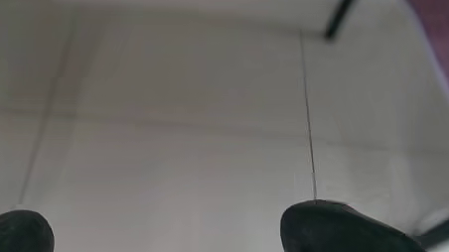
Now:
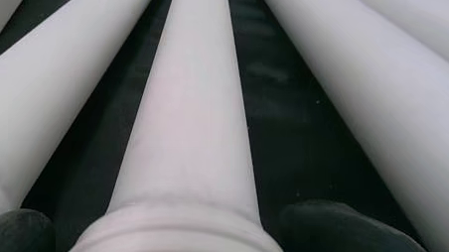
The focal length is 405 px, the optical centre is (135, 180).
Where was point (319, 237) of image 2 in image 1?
on the gripper
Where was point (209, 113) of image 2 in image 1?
out of view
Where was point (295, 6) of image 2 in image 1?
out of view
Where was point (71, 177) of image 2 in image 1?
out of view
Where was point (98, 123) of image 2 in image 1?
out of view
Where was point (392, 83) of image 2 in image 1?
out of view
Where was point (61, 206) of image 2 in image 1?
out of view
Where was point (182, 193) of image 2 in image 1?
out of view
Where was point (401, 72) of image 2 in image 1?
out of view
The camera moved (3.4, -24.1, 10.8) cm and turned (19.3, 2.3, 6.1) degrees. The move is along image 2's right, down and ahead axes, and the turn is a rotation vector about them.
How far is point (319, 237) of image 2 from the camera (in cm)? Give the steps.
Match in image 1: it moves with the camera, so can't triangulate
Depth ~ 7.6 cm
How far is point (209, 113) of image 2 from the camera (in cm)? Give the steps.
Match in image 1: out of view, so can't triangulate
Depth ~ 10.2 cm
